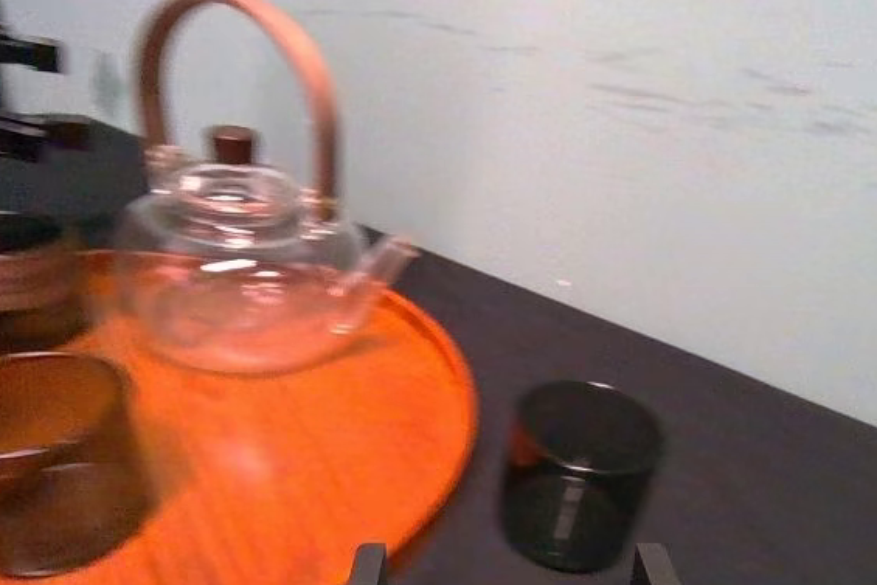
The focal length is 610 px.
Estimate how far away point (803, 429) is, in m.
0.383
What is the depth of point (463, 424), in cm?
32.7
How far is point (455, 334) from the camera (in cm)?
42.7
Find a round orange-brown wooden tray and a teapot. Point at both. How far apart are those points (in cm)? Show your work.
Round orange-brown wooden tray: pixel (284, 470), depth ≈ 28.6 cm
Teapot: pixel (246, 272), depth ≈ 31.9 cm
Difference in the image plane ≈ 10.4 cm
Depth difference = 31.9 - 28.6 = 3.3 cm
Total distance = sqrt(difference in the image plane^2 + depth difference^2) = sqrt(10.4^2 + 3.3^2) = 10.9 cm
